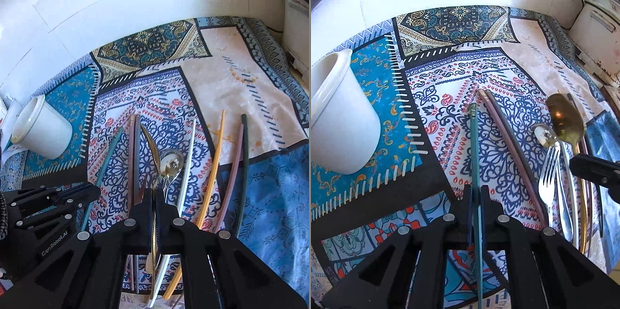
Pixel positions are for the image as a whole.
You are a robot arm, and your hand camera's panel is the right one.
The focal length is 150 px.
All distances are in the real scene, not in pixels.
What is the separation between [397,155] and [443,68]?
0.131 meters

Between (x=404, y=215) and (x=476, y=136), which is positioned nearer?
(x=404, y=215)

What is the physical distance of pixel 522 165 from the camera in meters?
0.137

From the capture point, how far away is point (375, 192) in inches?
4.69

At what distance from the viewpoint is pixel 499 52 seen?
0.673 ft

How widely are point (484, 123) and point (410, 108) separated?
0.086m

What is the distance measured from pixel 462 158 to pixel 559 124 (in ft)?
0.313

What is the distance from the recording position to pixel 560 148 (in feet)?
0.477

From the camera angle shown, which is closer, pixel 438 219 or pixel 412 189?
pixel 438 219

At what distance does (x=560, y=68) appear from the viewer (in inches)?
8.14

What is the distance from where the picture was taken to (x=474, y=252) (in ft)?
0.359

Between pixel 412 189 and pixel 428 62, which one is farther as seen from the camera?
pixel 428 62

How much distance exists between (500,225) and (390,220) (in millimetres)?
100

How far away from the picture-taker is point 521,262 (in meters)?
0.046

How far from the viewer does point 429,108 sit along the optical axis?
0.506 feet

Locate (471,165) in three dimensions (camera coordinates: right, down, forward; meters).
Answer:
(0.006, 0.010, 0.131)

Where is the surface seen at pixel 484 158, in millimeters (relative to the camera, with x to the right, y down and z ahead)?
(18, 4, 140)
